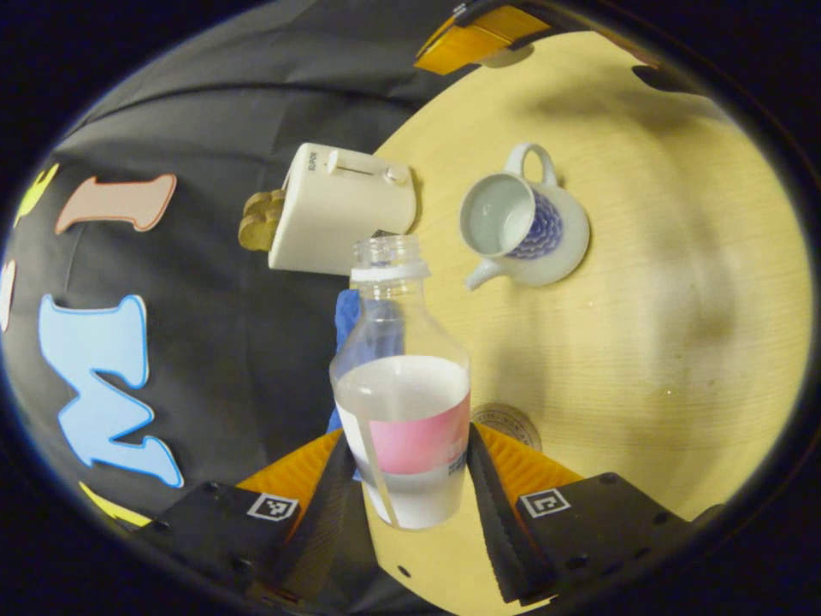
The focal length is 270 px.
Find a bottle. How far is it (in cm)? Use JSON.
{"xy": [399, 366], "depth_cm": 9.2}
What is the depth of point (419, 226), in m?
0.363
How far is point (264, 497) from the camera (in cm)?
6.2
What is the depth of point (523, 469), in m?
0.083
